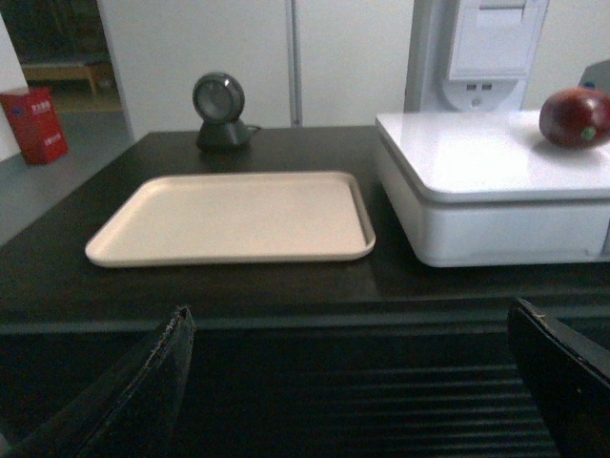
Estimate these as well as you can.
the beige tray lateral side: left
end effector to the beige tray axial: 13.7 inches
